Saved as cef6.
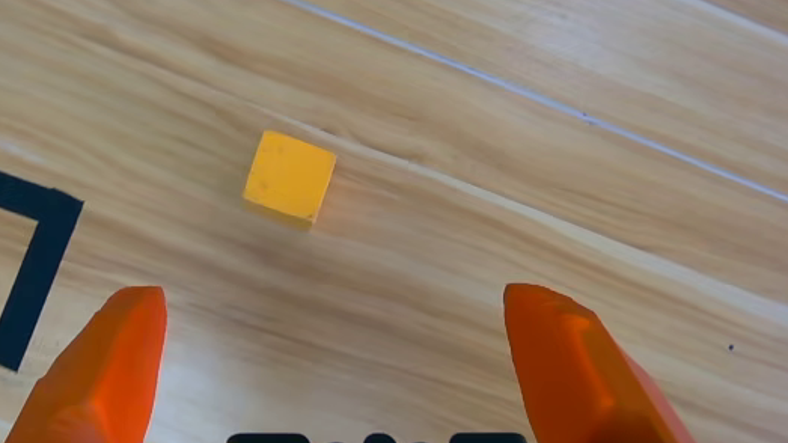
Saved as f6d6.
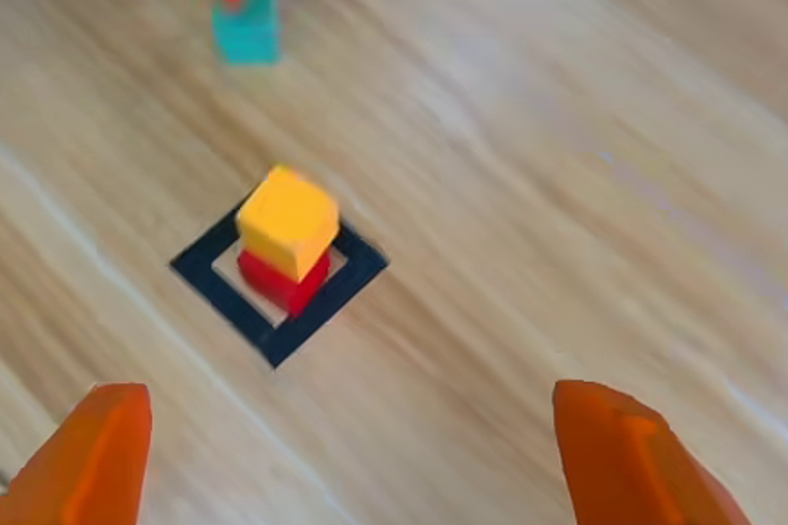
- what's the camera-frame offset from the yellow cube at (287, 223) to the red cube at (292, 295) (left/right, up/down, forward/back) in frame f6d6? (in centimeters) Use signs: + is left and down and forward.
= -0.1, 3.4, 4.2
